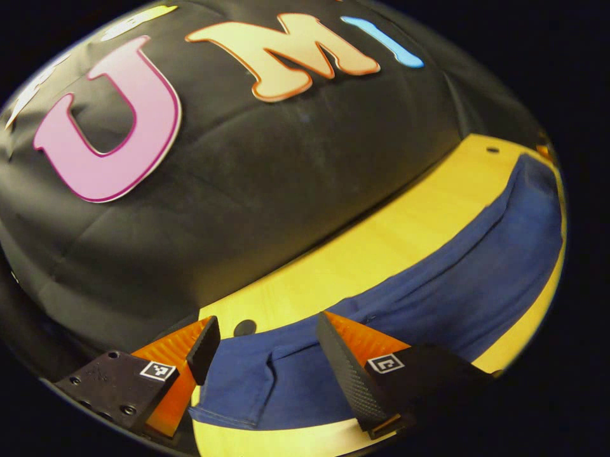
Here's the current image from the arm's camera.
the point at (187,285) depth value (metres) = 0.406
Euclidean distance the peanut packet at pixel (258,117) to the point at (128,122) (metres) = not in view
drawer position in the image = no drawer in this image
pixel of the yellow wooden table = (366,247)
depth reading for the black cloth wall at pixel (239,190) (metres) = 0.350
